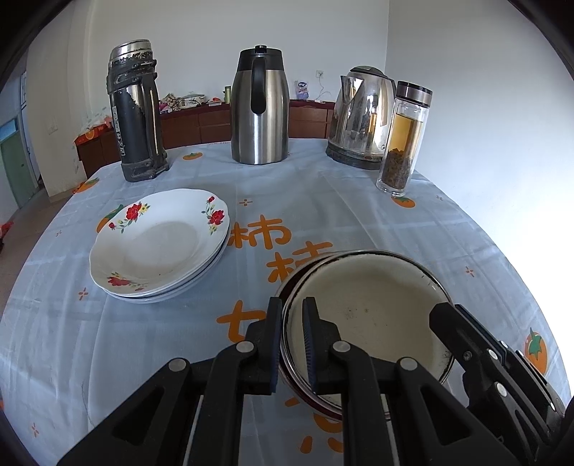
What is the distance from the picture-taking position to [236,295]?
20.8 cm

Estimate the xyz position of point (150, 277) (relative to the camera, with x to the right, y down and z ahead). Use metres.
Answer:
(-0.143, 0.032, 0.194)

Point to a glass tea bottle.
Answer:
(404,139)

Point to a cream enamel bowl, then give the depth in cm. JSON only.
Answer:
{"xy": [369, 308], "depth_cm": 13.7}

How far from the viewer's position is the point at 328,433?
0.380 ft

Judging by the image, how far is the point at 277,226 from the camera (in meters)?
0.288

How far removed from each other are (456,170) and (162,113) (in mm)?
2731

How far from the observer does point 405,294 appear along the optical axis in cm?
13.2

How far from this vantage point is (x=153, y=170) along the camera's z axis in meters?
0.395

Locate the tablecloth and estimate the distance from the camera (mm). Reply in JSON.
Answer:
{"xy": [323, 208], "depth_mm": 325}

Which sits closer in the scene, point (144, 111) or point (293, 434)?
point (293, 434)

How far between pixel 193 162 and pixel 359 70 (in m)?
0.439

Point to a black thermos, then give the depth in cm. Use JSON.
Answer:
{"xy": [136, 112], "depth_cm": 30.1}

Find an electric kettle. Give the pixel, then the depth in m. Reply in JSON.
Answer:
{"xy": [362, 114], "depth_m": 0.408}

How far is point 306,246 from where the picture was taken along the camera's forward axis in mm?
263

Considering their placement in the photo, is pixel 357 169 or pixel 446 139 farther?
pixel 446 139

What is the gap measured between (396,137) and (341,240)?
230mm

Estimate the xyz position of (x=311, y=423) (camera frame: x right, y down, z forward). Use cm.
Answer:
(1.6, 13.0, 12.4)

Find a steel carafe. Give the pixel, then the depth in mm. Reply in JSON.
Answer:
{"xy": [260, 107], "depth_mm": 336}

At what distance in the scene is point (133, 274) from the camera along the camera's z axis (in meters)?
0.194

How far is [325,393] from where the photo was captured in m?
0.064

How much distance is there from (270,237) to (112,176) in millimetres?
521

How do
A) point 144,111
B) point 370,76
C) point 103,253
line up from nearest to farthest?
point 103,253, point 144,111, point 370,76
